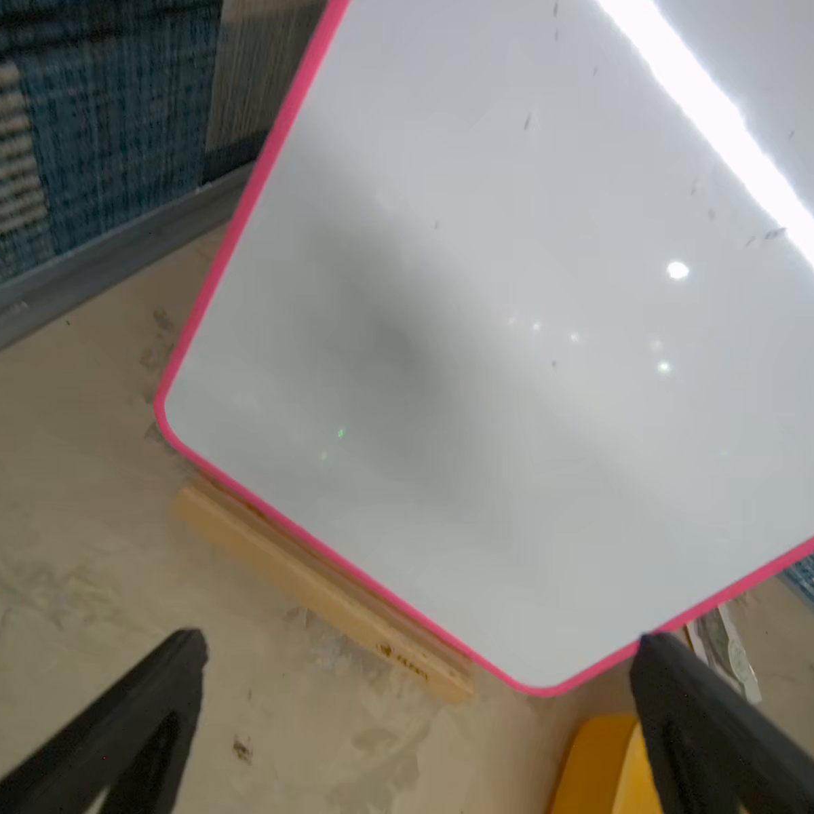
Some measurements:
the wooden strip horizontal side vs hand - left
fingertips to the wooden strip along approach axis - 11.0 centimetres
